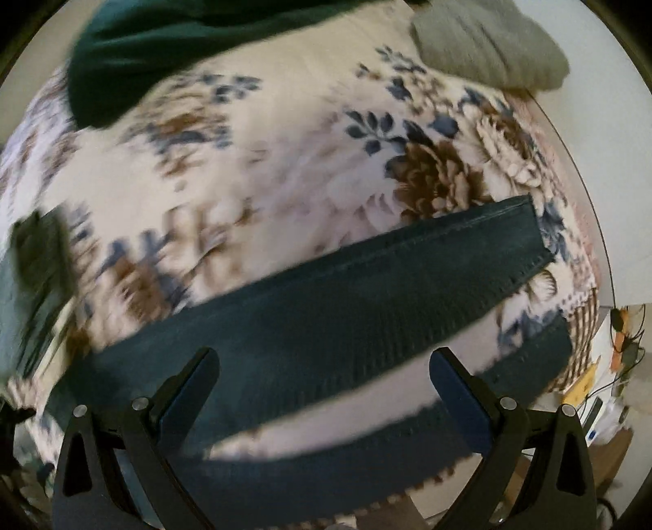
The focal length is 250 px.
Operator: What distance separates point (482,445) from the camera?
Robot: 2.3 inches
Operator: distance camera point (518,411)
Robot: 2.3 inches
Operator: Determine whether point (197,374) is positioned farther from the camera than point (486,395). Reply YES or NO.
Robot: YES
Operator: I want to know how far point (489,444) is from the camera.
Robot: 2.1 inches
